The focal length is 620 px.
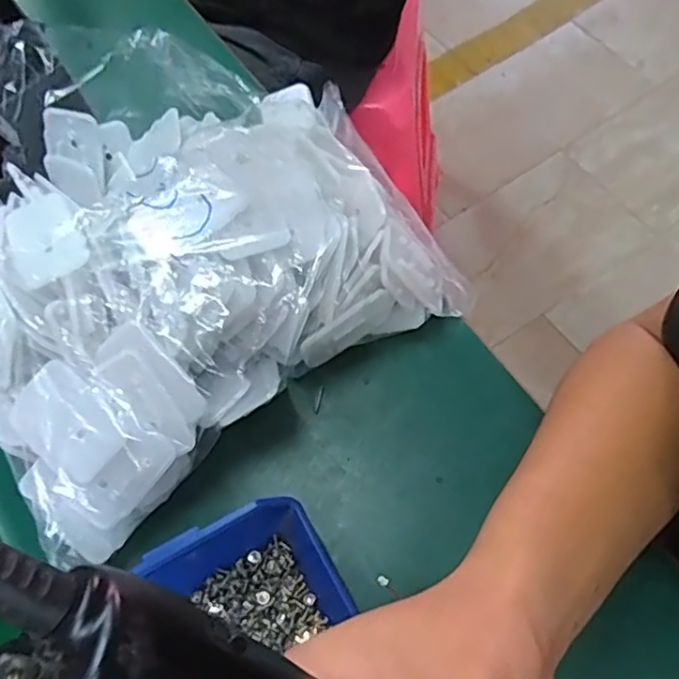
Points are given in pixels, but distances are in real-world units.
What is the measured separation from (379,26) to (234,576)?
738mm

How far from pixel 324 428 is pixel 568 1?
1.71m

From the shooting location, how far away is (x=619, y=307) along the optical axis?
1293 mm

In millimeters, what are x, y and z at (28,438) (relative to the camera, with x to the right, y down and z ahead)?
(-185, 60, 366)

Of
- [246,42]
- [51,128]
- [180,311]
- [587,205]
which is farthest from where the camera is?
[587,205]

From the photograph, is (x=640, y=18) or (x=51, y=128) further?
(x=640, y=18)

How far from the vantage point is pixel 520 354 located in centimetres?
121.9

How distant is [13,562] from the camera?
0.10 m

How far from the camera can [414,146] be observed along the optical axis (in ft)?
3.26

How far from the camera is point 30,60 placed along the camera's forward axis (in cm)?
45.5

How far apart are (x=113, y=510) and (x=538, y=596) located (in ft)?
0.85

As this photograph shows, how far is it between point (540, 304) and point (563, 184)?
12.07 inches

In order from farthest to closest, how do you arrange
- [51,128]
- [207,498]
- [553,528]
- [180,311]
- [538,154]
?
[538,154] > [51,128] > [207,498] > [180,311] > [553,528]

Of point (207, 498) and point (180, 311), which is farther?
point (207, 498)

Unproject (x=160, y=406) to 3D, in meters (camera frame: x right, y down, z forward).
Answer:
(-0.104, 0.040, 0.361)

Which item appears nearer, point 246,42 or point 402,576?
point 402,576

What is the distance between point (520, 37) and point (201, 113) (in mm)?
1424

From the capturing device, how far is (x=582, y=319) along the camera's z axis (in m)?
1.26

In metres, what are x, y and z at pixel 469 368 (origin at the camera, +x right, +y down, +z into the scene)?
(0.089, 0.021, 0.427)

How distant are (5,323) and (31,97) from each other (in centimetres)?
17.9

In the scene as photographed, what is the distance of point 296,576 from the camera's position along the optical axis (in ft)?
1.19

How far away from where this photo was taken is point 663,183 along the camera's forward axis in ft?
4.59

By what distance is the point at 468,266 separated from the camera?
134.5cm
